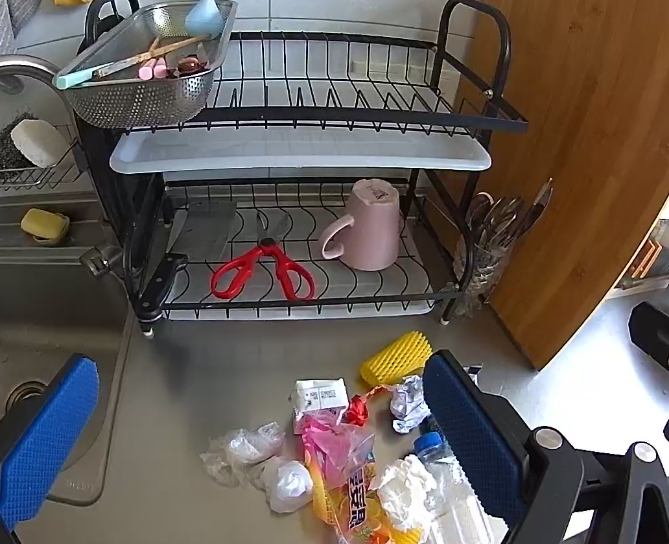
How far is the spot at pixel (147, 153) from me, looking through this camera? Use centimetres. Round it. 32
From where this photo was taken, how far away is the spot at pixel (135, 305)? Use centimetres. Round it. 41
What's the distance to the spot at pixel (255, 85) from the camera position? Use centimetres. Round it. 51
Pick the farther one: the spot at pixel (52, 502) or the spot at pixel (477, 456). spot at pixel (52, 502)
